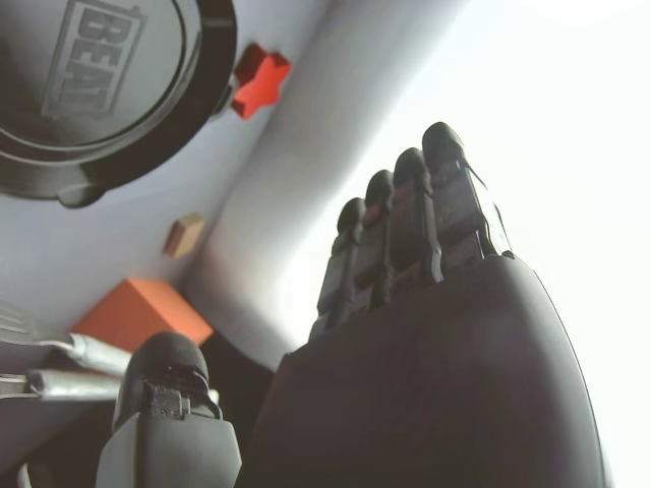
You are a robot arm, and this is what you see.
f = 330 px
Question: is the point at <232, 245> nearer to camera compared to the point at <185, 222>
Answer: No.

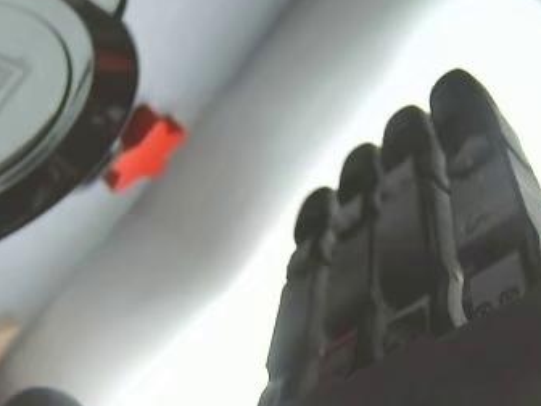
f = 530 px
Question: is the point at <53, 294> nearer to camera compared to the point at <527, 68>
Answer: No.

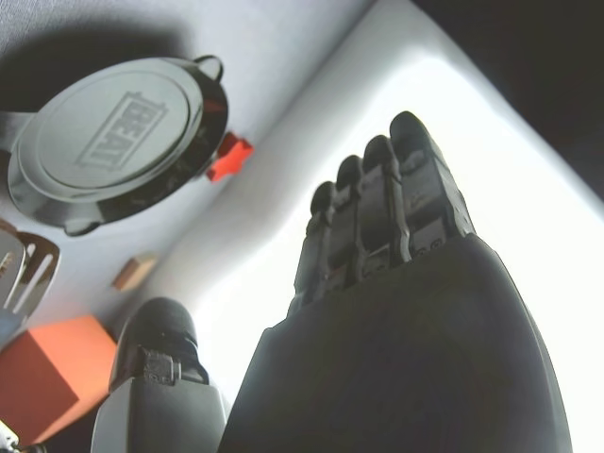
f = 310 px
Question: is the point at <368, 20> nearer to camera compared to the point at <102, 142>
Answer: No.

